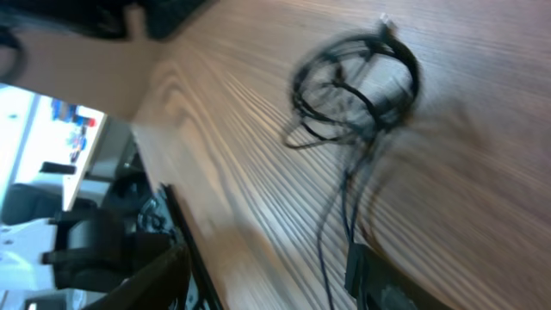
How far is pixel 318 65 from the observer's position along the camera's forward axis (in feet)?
1.014

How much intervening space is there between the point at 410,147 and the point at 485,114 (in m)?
0.052

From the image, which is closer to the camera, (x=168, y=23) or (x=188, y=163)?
(x=168, y=23)

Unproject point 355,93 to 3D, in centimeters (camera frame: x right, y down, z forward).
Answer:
(7.9, -5.8, 26.5)

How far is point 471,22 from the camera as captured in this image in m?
0.205

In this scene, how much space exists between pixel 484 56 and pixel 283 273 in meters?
0.248

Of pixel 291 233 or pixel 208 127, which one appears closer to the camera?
pixel 291 233

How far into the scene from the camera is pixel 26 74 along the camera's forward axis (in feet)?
2.110

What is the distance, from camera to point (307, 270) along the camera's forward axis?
0.260 metres

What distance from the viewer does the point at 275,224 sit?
30.4cm

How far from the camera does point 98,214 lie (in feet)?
1.120

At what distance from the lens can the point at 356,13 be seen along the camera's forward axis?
287 millimetres

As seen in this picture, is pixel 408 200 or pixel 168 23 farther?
pixel 408 200

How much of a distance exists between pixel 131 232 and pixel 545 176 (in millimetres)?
412

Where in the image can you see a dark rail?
[186,250]

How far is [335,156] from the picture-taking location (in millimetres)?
267

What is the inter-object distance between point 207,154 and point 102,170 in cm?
199.7

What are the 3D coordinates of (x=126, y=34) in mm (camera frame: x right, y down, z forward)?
(-93, -76, 177)
